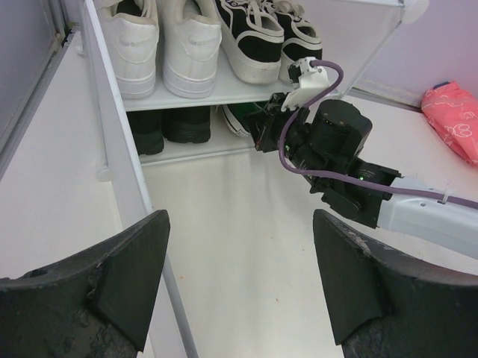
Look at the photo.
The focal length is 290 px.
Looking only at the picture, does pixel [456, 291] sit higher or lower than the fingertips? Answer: Lower.
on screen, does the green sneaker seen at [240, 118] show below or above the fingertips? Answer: Above.
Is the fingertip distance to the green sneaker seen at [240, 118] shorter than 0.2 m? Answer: No.
